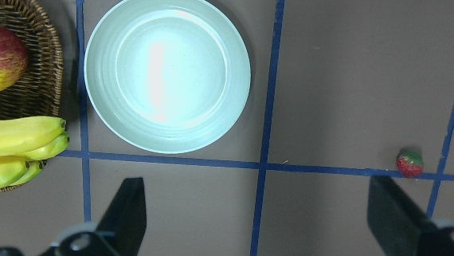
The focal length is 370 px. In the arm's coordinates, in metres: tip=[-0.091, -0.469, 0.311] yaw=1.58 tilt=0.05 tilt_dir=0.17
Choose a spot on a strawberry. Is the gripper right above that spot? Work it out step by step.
Strawberry: pixel (409, 162)
Spot straight below the gripper: (242, 63)
Offset right in the image ≈ 0.210 m
Offset up in the image ≈ -0.131 m
Image right, in the arm's axes = (cos(yaw), sin(yaw)) = (cos(1.58), sin(1.58)) = (-0.009, 1.000)
Image up, in the arm's axes = (-sin(yaw), cos(yaw)) = (-1.000, -0.009)
Move = offset right × image right + offset up × image up = 0.210 × (-0.009, 1.000) + (-0.131) × (-1.000, -0.009) = (0.129, 0.211) m
New position = tip + move = (-0.091, -0.469) + (0.129, 0.211) = (0.038, -0.258) m
Distance to move = √(0.129² + 0.211²) = 0.247 m
Lined up (within 0.02 m)? 0.247 ≥ 0.02, so no
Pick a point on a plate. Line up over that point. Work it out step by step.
Plate: pixel (167, 74)
Spot straight below the gripper: (242, 63)
Offset right in the image ≈ -0.092 m
Offset up in the image ≈ -0.015 m
Image right, in the arm's axes = (cos(yaw), sin(yaw)) = (cos(1.58), sin(1.58)) = (-0.009, 1.000)
Image up, in the arm's axes = (-sin(yaw), cos(yaw)) = (-1.000, -0.009)
Move = offset right × image right + offset up × image up = -0.092 × (-0.009, 1.000) + (-0.015) × (-1.000, -0.009) = (0.016, -0.092) m
New position = tip + move = (-0.091, -0.469) + (0.016, -0.092) = (-0.075, -0.561) m
Distance to move = √(0.016² + (-0.092)²) = 0.093 m
Lined up already (within 0.02 m)? 0.093 ≥ 0.02, so no
